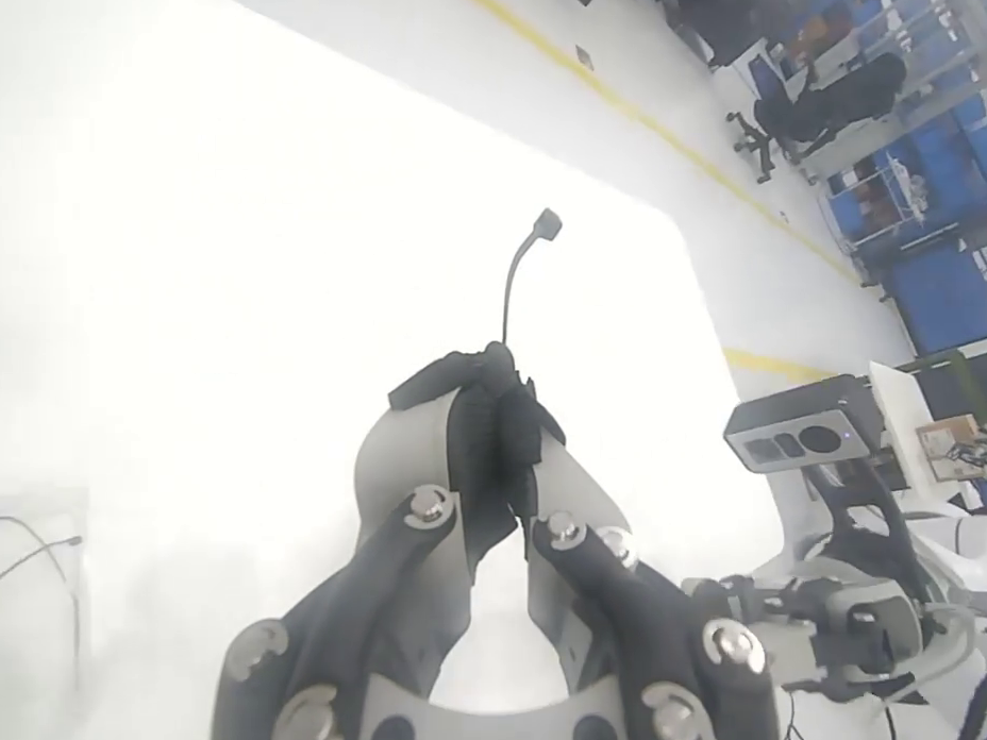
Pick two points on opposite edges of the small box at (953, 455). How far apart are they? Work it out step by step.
True size ≈ 25.6 cm
Edge pixels: (946, 419), (959, 479)
Size in pixels = √((959 - 946)² + (479 - 419)²) = 61 px
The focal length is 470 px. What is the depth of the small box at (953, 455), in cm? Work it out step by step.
Distance = focal length · true size / size in pixels = 470 · 25.6 / 61 = 197.2 cm
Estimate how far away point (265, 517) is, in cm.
28.5
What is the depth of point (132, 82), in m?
0.316
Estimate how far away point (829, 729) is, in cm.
203.6
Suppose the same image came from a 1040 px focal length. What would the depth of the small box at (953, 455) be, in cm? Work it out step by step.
Distance = focal length · true size / size in pixels = 1040 · 25.6 / 61 = 436.5 cm
